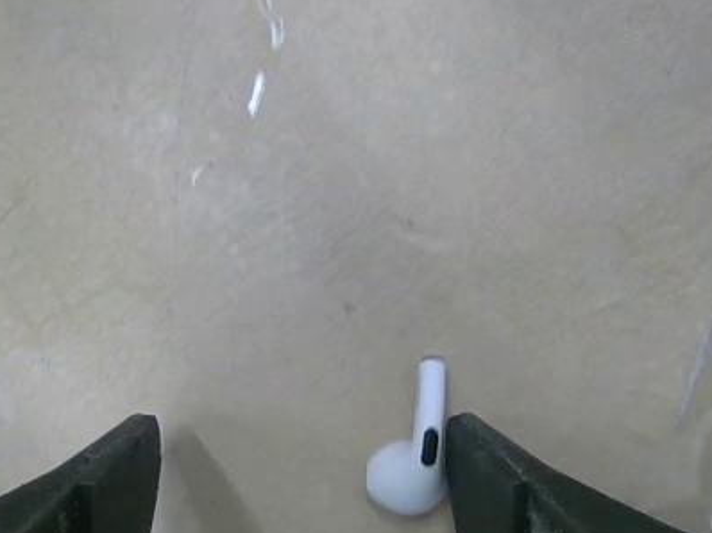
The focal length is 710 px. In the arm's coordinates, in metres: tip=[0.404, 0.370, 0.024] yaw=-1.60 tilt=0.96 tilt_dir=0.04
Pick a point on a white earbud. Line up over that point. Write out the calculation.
White earbud: pixel (405, 469)
Spot straight below the gripper: (305, 425)
Offset right in the image ≈ 0.022 m
Offset up in the image ≈ -0.009 m
Image right, in the arm's axes = (cos(yaw), sin(yaw)) = (cos(-1.60), sin(-1.60)) = (-0.029, -1.000)
Image up, in the arm's axes = (-sin(yaw), cos(yaw)) = (1.000, -0.029)
Move = offset right × image right + offset up × image up = 0.022 × (-0.029, -1.000) + (-0.009) × (1.000, -0.029) = (-0.010, -0.022) m
Goal = tip + move = (0.404, 0.370) + (-0.010, -0.022) = (0.394, 0.348) m
Length of the move = √((-0.010)² + (-0.022)²) = 0.024 m
Already lined up (within 0.02 m)? 0.024 ≥ 0.02, so no
